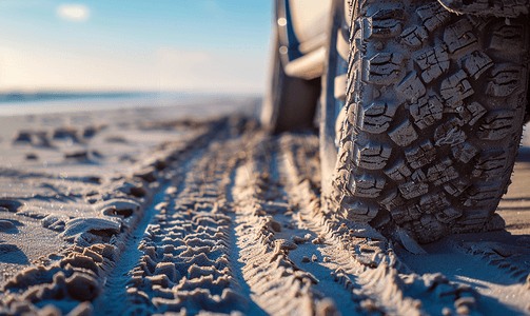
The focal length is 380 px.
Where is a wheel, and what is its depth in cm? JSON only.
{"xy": [288, 98], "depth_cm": 208.4}
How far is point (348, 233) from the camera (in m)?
0.859
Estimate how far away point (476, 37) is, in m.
0.718
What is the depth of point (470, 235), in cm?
84.0
